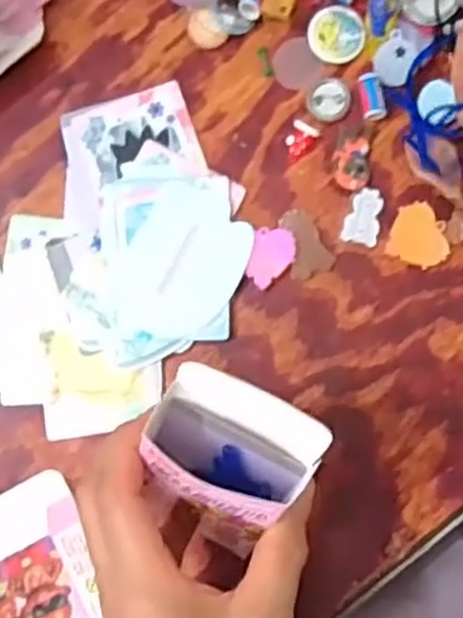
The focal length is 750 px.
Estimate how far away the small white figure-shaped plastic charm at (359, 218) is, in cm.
39.6
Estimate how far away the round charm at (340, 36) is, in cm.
40.2
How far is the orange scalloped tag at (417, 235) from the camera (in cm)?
39.2
